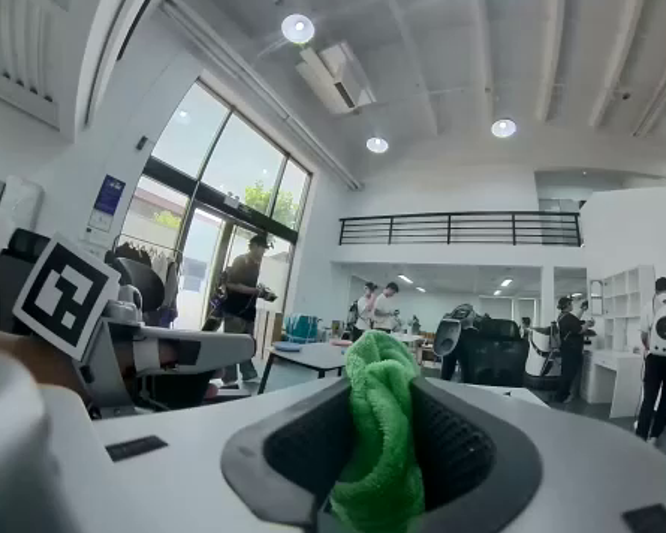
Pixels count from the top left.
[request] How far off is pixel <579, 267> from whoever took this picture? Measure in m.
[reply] 2.843m, roughly.
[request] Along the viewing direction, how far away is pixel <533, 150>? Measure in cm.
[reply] About 382.3cm from the camera.
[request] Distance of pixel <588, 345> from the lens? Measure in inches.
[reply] It's 81.3in away.
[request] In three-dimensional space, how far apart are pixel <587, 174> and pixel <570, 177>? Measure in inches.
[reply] Around 20.0in, point to point.
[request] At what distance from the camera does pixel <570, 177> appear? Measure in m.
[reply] About 3.444m.
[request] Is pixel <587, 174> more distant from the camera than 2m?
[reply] Yes.
